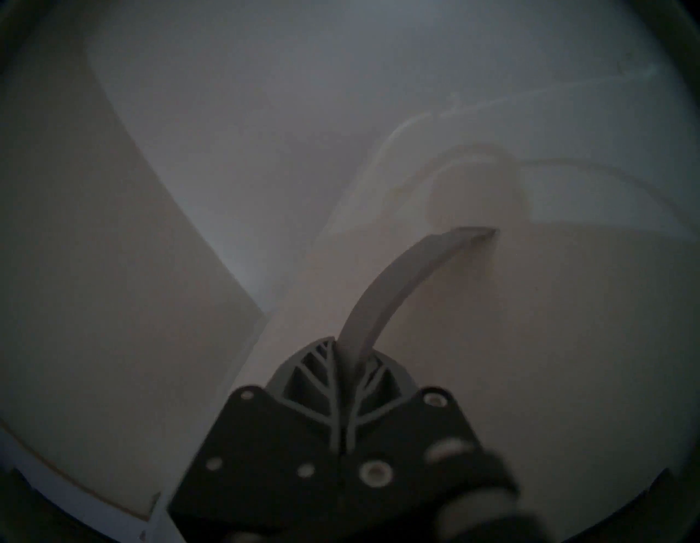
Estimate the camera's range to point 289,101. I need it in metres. Point 289,101 sits about 0.357 metres away.
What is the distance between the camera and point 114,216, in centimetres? Its depth is about 41.9 centimetres.
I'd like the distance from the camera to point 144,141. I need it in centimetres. Roughly 45.1 centimetres from the viewpoint.
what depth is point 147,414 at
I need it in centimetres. 40.5 centimetres, roughly.
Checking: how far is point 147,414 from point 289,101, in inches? I get 22.3 inches.
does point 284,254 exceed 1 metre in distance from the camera No.
